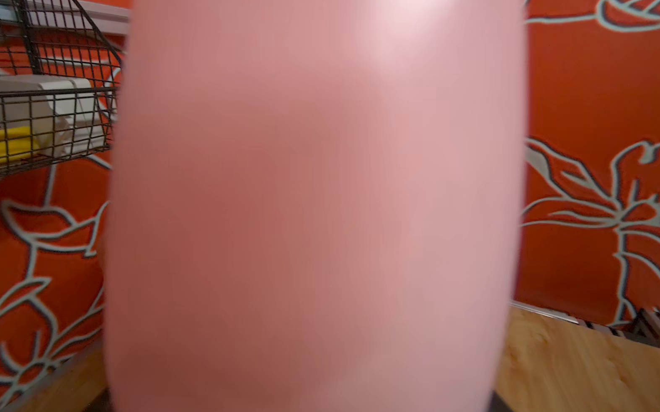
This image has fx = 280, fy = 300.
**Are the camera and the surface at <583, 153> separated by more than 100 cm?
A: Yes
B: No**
B: No

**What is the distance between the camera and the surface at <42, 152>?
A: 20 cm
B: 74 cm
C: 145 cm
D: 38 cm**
A: 20 cm

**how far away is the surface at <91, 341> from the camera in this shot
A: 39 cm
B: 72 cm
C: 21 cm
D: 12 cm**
A: 39 cm

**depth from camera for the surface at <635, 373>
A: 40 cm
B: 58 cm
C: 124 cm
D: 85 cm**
A: 40 cm

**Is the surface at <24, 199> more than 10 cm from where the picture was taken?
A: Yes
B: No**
A: Yes

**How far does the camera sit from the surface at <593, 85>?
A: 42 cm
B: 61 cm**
A: 42 cm

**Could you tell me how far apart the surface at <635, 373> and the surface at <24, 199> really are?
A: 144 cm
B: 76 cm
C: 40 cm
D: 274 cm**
B: 76 cm

